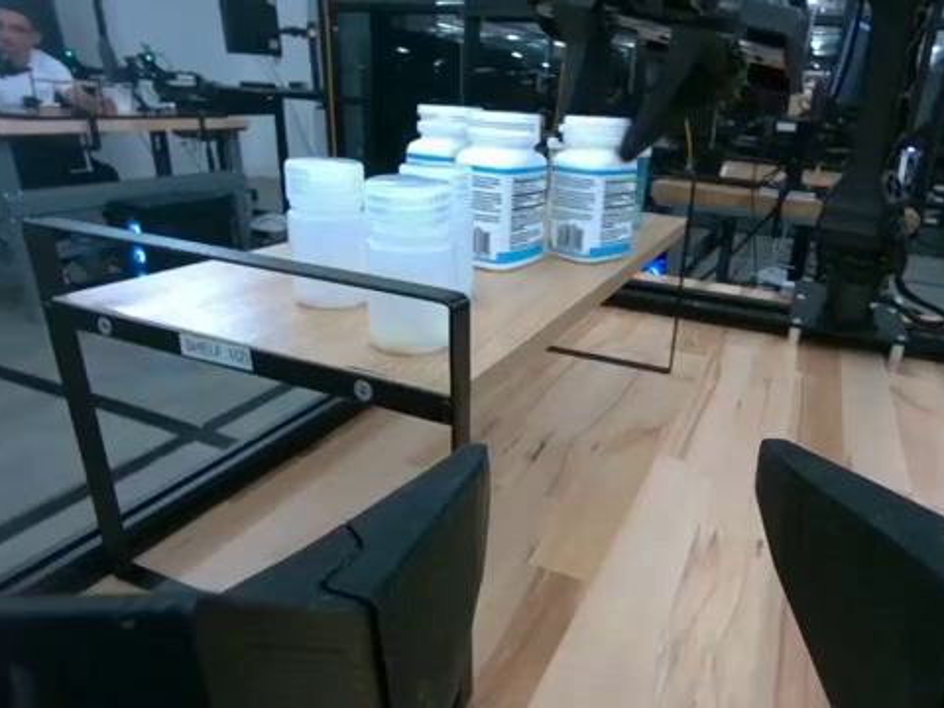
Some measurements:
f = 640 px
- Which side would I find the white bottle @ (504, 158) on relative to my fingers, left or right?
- Left
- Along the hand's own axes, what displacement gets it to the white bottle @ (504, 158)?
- Left: 43 mm / up: 41 mm / forward: 257 mm
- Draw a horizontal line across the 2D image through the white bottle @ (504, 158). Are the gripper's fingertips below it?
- Yes
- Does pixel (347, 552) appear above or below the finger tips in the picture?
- Below
